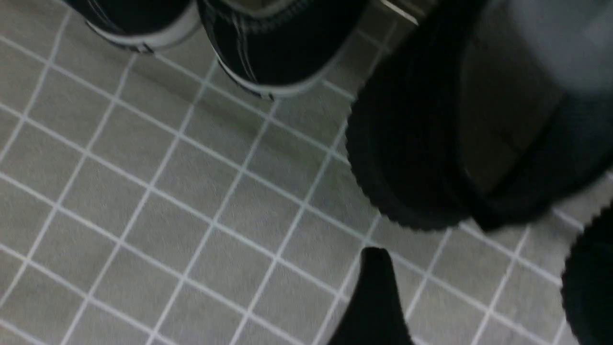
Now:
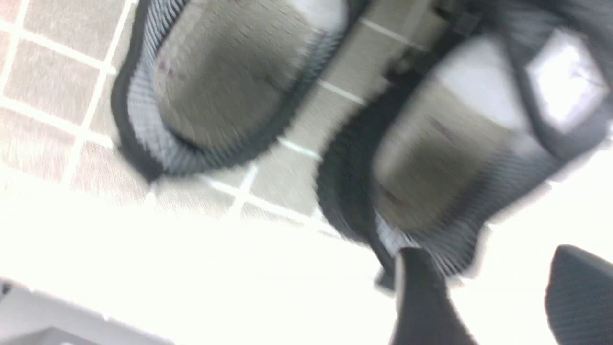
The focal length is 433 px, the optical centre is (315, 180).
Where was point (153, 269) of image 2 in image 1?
out of view
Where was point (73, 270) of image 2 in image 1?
out of view
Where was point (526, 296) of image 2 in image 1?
out of view
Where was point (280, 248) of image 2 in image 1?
out of view
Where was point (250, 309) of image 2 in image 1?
out of view
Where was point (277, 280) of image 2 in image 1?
out of view
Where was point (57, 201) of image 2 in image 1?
out of view
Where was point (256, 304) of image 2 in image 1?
out of view
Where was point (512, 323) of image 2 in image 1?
out of view
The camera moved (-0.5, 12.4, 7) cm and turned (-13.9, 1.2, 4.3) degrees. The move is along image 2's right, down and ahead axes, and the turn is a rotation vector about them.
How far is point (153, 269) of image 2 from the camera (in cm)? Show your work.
In image 1: out of view, so can't triangulate
Depth by eye ≈ 25.9 cm
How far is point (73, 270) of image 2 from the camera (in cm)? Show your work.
In image 1: out of view, so can't triangulate
Depth by eye ≈ 25.8 cm
